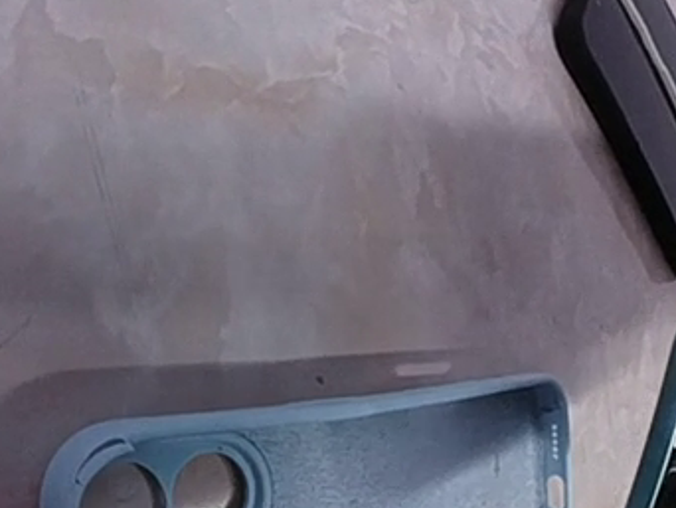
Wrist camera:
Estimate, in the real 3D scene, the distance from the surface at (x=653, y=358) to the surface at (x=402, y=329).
170 millimeters
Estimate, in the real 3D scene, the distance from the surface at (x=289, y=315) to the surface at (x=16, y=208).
61 millimeters
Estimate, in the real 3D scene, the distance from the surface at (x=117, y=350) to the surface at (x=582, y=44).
222 millimeters
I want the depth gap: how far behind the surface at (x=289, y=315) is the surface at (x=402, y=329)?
24 millimeters
